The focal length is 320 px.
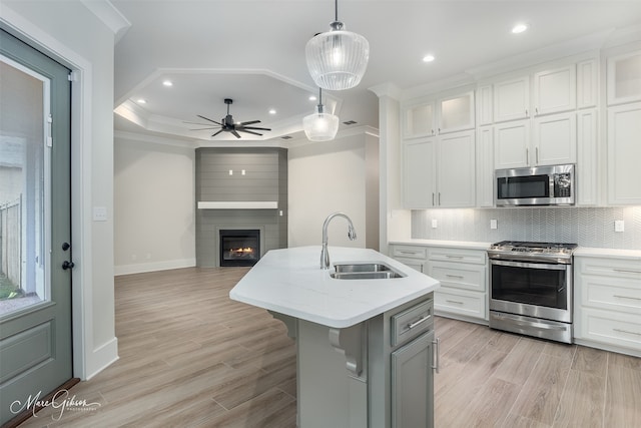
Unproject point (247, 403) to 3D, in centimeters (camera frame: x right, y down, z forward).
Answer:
(-47, 123, 207)

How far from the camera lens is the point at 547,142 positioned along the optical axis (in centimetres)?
325

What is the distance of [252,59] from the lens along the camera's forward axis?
3490mm

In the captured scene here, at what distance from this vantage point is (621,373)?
2426mm

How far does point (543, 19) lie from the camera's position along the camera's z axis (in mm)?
2727

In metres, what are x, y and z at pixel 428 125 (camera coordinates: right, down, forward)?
(1.39, -1.14, 4.11)

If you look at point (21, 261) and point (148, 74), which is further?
point (148, 74)

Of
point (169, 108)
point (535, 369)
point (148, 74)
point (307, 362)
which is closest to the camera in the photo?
point (307, 362)

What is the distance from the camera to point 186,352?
2840 millimetres

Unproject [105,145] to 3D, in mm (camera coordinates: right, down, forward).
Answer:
(-1749, -555, 2582)

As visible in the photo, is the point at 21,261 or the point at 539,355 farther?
the point at 539,355

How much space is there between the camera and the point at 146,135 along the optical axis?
650 centimetres

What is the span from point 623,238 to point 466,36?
2517 mm

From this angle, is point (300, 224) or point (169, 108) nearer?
point (169, 108)

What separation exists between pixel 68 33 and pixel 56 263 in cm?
160

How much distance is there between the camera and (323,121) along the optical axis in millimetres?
3033

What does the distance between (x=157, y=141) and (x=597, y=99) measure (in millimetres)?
7144

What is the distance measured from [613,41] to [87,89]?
457cm

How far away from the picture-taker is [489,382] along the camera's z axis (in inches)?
90.9

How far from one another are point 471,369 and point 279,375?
1.50 meters

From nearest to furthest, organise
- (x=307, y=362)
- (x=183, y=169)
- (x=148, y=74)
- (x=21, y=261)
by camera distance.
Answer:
(x=307, y=362) < (x=21, y=261) < (x=148, y=74) < (x=183, y=169)

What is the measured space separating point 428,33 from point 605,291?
9.19ft

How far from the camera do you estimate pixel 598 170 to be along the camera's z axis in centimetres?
301
